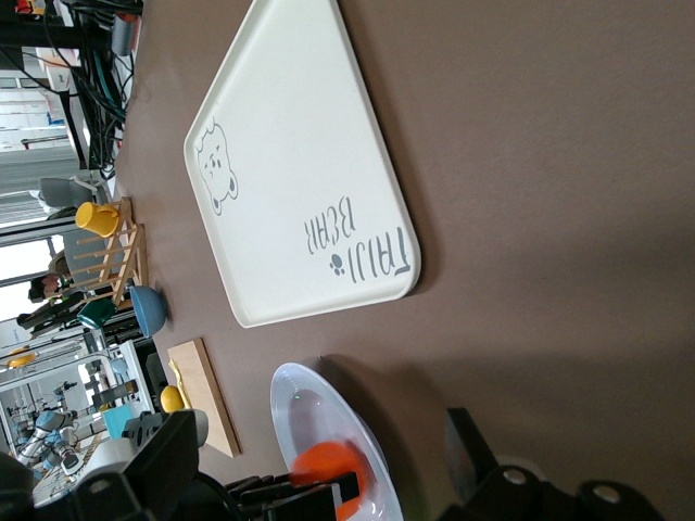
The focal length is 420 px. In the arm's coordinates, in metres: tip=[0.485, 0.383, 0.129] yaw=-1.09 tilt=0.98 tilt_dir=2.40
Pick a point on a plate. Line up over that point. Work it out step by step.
Plate: pixel (299, 407)
Spot straight below the gripper: (517, 313)
Gap right in the picture ≈ -0.214 m
Gap up in the picture ≈ -0.205 m
Picture right, in the arm's axes = (cos(yaw), sin(yaw)) = (cos(-1.09), sin(-1.09)) = (0.462, -0.887)
Picture up, in the arm's axes = (-sin(yaw), cos(yaw)) = (0.887, 0.462)
Move = gap right * picture right + gap up * picture up = -0.214 * (0.462, -0.887) + (-0.205) * (0.887, 0.462) = (-0.281, 0.095) m
Goal = tip + move = (0.485, 0.383) + (-0.281, 0.095) = (0.204, 0.478) m
Length of the move = sqrt((-0.281)^2 + 0.095^2) = 0.297 m
Lined up before the move (within 0.02 m)? 0.297 >= 0.02, so no
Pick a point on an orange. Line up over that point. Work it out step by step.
Orange: pixel (326, 465)
Spot straight below the gripper: (517, 313)
Gap right in the picture ≈ -0.130 m
Gap up in the picture ≈ -0.202 m
Picture right, in the arm's axes = (cos(yaw), sin(yaw)) = (cos(-1.09), sin(-1.09)) = (0.462, -0.887)
Picture up, in the arm's axes = (-sin(yaw), cos(yaw)) = (0.887, 0.462)
Move = gap right * picture right + gap up * picture up = -0.130 * (0.462, -0.887) + (-0.202) * (0.887, 0.462) = (-0.239, 0.022) m
Goal = tip + move = (0.485, 0.383) + (-0.239, 0.022) = (0.246, 0.405) m
Length of the move = sqrt((-0.239)^2 + 0.022^2) = 0.240 m
Lined up before the move (within 0.02 m)? 0.240 >= 0.02, so no
